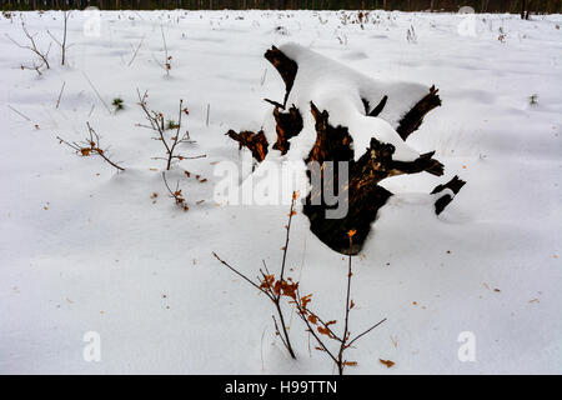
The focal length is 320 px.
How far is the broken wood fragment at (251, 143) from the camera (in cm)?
225.8
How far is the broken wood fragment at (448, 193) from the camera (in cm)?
190.7
